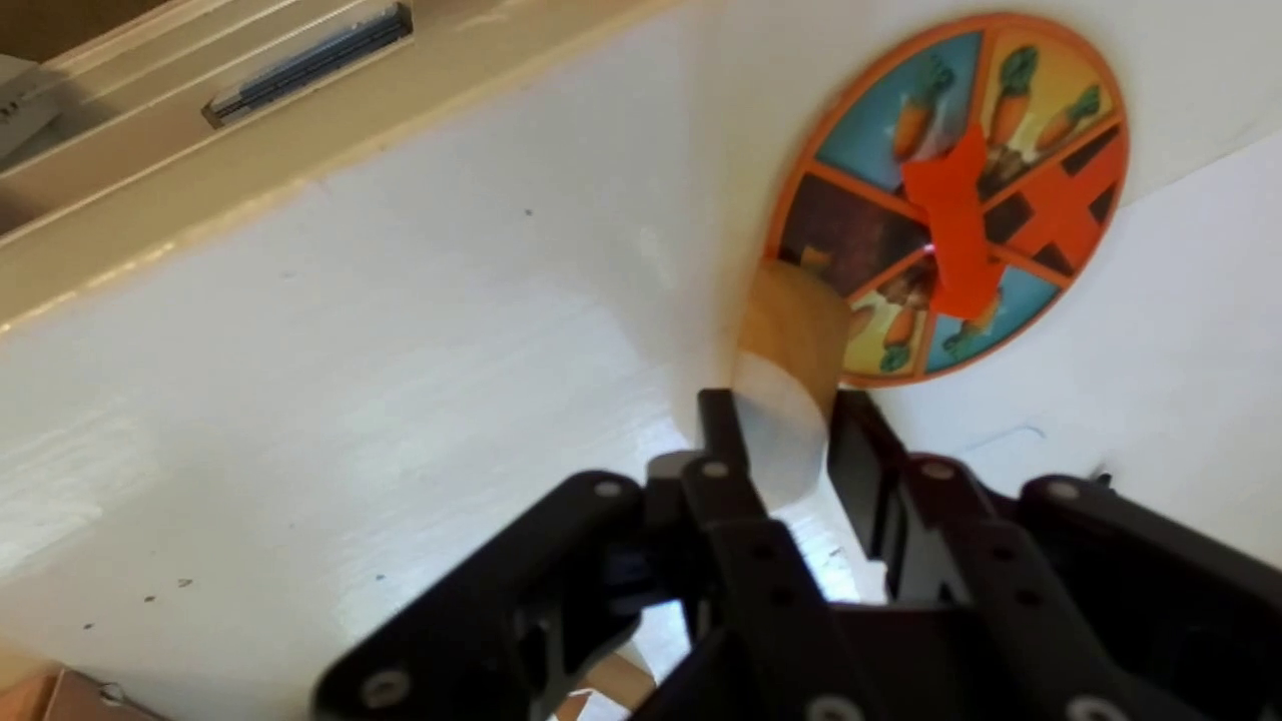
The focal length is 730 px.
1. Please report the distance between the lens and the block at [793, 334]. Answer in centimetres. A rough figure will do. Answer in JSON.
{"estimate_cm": 17}
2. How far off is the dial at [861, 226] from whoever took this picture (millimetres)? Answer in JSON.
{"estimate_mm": 176}
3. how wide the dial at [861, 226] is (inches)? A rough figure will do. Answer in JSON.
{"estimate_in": 3}
